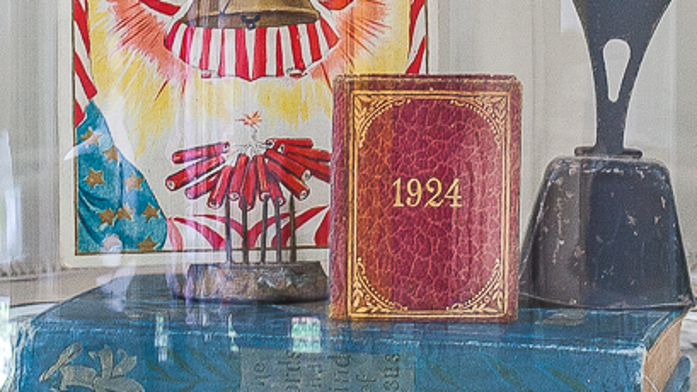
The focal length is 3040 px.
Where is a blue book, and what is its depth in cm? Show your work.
Location: (348, 372)
Edge pixels: (21, 362), (685, 382)
Apparent size = sqrt((685 - 21)^2 + (382 - 362)^2) = 664 px
True size: about 15.0 cm
Depth = focal length * true size / apparent size = 3040 * 15.0 / 664 = 68.7 cm
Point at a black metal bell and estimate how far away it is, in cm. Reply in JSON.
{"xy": [609, 179], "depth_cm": 72.3}
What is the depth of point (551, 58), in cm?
76.2
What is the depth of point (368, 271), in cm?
69.9
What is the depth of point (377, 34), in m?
0.74
